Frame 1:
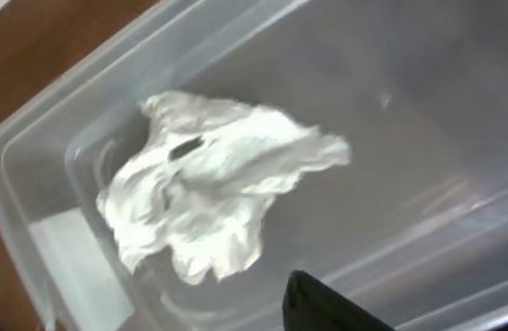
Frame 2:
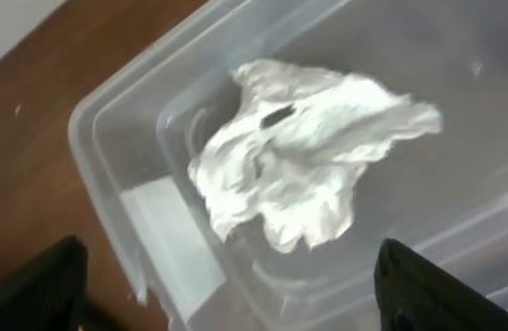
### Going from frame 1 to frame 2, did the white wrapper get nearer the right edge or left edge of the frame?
Right edge.

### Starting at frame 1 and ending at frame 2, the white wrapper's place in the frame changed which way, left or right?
Right.

